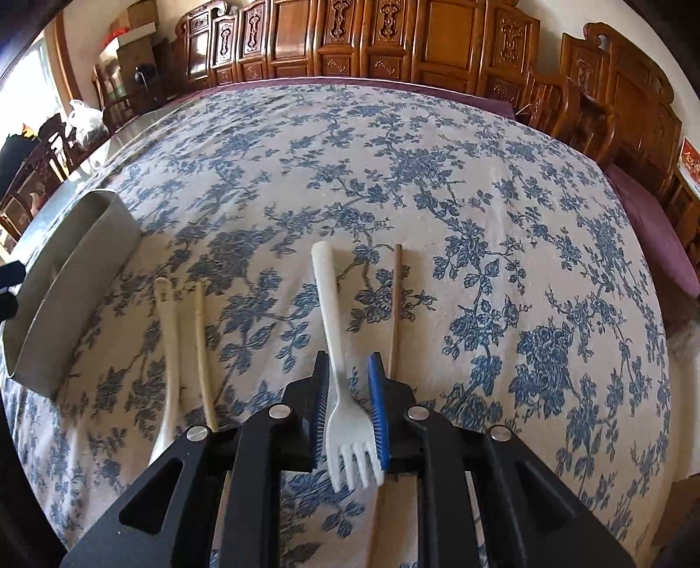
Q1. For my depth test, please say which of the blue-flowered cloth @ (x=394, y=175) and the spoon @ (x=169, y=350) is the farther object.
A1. the blue-flowered cloth

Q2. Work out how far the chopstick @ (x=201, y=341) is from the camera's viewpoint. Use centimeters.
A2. 14.7 centimetres

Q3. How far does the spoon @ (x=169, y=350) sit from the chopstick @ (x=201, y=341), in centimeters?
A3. 2.8 centimetres

